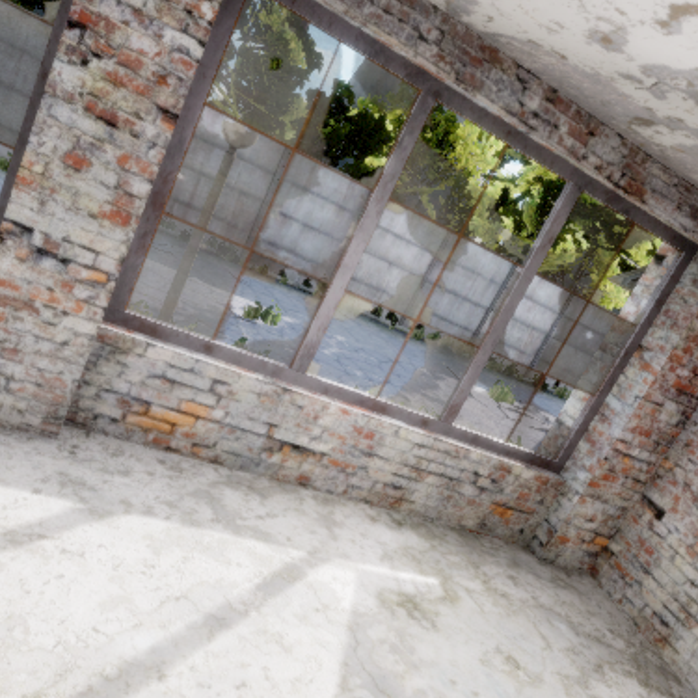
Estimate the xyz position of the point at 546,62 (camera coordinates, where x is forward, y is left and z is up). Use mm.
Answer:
(3458, -1151, 1658)

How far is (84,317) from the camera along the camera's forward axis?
11.1 feet

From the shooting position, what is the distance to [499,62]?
3666 millimetres

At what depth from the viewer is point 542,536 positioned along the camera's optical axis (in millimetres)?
5111

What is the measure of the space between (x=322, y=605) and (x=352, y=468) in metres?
1.31

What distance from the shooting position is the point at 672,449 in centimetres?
496

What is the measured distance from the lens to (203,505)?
12.0 ft

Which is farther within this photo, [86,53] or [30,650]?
[86,53]

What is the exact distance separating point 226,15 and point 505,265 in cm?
1844

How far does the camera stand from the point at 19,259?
3200 millimetres

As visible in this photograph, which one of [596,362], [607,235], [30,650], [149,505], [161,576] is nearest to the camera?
[30,650]

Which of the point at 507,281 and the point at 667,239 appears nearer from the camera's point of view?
the point at 667,239

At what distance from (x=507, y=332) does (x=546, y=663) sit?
62.1 feet

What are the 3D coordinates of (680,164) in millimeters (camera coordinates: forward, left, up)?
(4038, -2274, 1256)

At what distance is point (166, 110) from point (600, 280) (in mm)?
29610

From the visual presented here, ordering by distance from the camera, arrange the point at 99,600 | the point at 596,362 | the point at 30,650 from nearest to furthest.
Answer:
the point at 30,650
the point at 99,600
the point at 596,362

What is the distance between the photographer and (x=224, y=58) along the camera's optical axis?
19.4 meters

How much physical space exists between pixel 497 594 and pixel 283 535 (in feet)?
5.49

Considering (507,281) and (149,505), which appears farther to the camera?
(507,281)

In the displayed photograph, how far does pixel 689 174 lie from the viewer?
413 centimetres

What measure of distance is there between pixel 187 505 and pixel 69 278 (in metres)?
1.46

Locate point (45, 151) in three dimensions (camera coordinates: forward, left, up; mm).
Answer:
(3055, 1515, 986)

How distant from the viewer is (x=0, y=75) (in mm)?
15303
